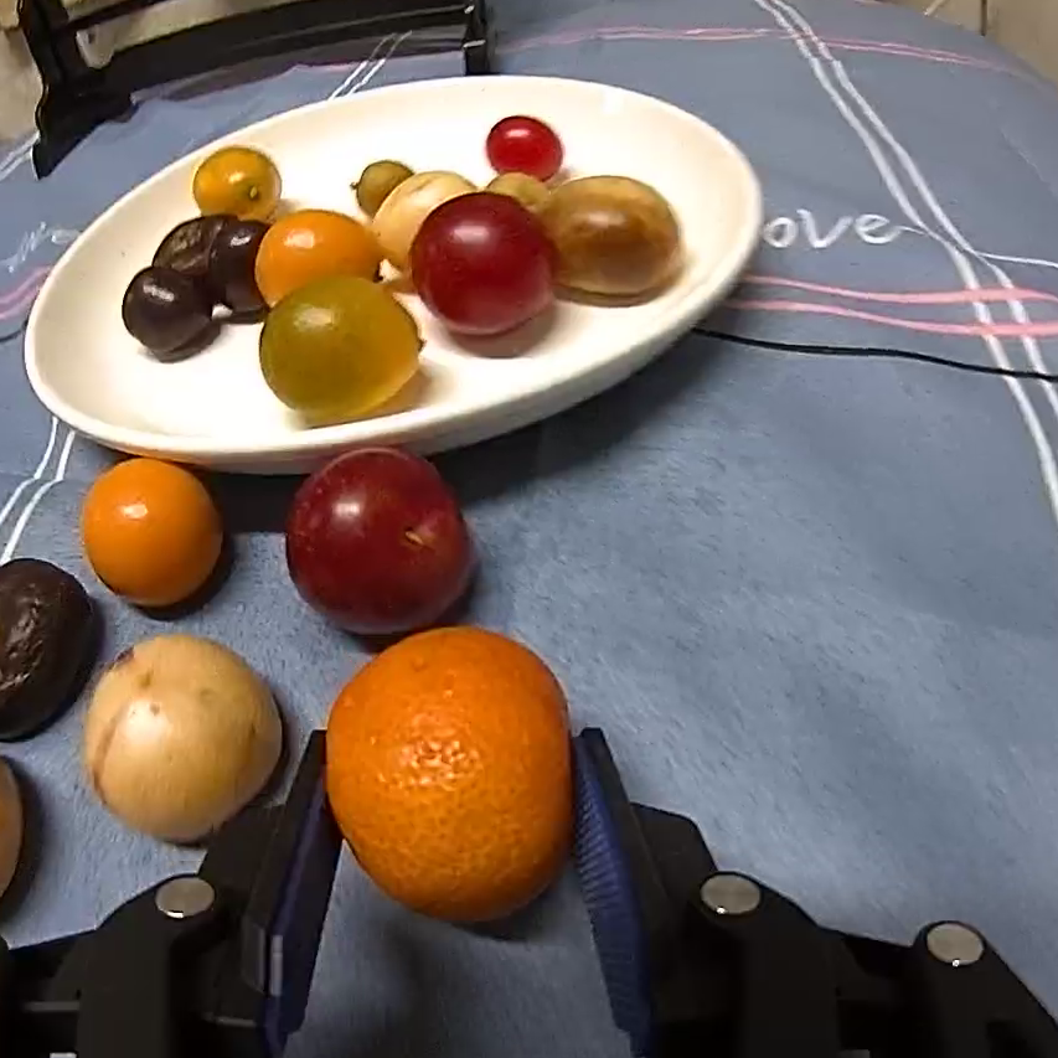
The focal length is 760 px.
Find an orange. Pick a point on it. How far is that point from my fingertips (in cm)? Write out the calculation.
Where the fingertips would meet: pixel (467, 770), depth: about 12.9 cm
Orange: pixel (447, 737), depth: about 9.8 cm
Ahead = object depth - fingertip depth = 9.8 - 12.9 = -3.1 cm
Right of the fingertips: about -0.3 cm
Down from the fingertips: about -1.3 cm
Distance = sqrt(ahead^2 + right^2 + down^2) = sqrt((-3.1)^2 + (-0.3)^2 + (-1.3)^2) = 3.4 cm
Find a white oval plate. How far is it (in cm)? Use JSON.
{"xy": [206, 407], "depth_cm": 22.1}
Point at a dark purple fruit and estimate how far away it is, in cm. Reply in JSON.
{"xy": [164, 306], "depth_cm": 22.7}
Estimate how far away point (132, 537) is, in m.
0.16
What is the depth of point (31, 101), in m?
1.12
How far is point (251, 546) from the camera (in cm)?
19.0
